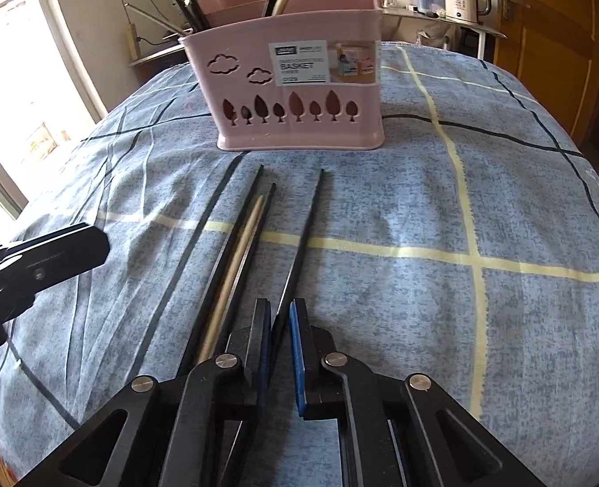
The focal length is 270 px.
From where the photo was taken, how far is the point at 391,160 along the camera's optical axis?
0.600 ft

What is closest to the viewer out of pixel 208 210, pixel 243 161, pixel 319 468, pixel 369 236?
pixel 319 468

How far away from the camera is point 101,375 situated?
11.3 centimetres

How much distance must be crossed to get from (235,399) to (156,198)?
7.11 inches

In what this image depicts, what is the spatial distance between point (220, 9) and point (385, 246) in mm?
222

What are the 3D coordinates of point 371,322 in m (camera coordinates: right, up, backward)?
(0.034, -0.037, -0.120)

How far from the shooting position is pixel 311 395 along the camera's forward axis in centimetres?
6.9

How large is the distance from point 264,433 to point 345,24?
224 mm

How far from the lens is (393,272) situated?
13.4 cm

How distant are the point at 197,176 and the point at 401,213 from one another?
0.154m

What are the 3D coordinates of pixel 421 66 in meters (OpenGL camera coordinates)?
(0.190, 0.263, -0.315)

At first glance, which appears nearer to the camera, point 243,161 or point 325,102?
point 325,102

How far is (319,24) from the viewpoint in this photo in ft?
0.421

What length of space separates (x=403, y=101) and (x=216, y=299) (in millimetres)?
257

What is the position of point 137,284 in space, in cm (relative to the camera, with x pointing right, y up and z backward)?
(-10.2, -2.6, -14.9)

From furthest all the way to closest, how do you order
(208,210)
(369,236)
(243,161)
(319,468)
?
1. (243,161)
2. (208,210)
3. (369,236)
4. (319,468)

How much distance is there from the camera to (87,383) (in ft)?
0.357

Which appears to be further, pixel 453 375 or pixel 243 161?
pixel 243 161

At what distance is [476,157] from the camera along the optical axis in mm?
175

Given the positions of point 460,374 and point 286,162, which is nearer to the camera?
point 460,374

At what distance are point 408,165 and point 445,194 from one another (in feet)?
0.115

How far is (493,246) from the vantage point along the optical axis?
0.131m

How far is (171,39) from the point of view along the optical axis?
0.987 meters
